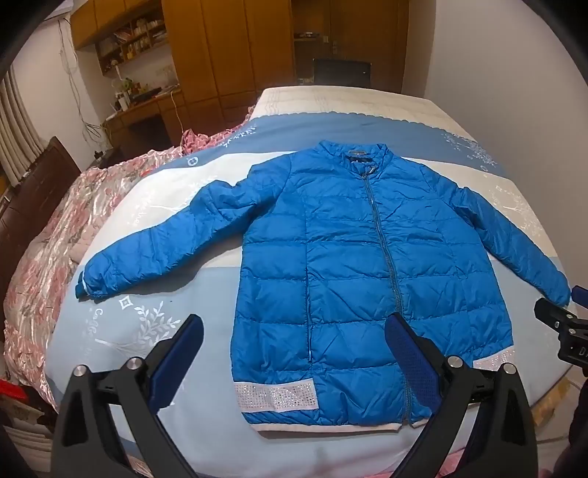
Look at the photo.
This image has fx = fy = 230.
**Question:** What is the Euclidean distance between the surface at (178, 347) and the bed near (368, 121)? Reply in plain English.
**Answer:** The distance is about 82.3 cm.

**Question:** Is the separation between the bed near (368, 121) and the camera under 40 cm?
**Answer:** no

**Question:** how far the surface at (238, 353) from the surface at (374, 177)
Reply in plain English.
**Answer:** 43.6 cm or so.

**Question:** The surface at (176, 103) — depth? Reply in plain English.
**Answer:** Looks like 171.0 cm.

